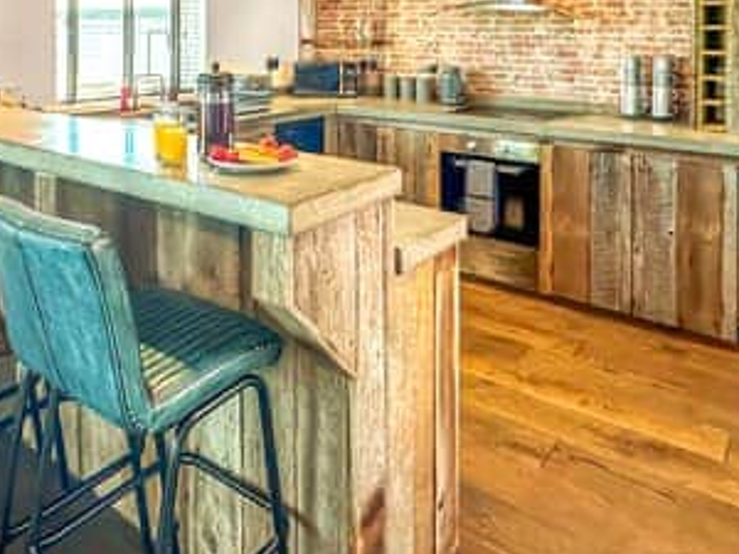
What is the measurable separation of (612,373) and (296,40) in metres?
3.53

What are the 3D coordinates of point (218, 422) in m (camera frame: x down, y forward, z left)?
(0.37, 2.08, 0.41)

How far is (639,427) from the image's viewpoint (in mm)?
3157

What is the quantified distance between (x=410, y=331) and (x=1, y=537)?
111 cm

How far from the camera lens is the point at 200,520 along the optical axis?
2.21m

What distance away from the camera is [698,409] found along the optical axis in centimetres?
332

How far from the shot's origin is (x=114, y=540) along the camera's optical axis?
2346 mm

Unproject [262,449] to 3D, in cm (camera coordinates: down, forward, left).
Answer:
(42, 199, 28)

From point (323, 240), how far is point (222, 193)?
250 millimetres

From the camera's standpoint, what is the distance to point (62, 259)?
1366mm

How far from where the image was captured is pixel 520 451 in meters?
2.95

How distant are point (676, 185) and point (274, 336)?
2841mm

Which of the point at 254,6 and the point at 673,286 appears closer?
the point at 673,286

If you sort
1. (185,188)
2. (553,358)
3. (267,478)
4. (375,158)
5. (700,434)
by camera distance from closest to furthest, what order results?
1. (185,188)
2. (267,478)
3. (700,434)
4. (553,358)
5. (375,158)

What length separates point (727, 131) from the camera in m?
4.01

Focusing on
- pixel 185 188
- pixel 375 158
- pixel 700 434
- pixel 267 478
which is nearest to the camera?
pixel 185 188

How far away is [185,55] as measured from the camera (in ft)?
15.8

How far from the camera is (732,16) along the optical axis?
3.85 m

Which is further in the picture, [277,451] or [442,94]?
[442,94]

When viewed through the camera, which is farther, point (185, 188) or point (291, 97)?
point (291, 97)

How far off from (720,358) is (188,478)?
2690mm

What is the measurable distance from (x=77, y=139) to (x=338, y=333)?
3.09 feet

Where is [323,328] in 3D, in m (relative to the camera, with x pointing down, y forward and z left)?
(0.10, 1.67, 0.10)
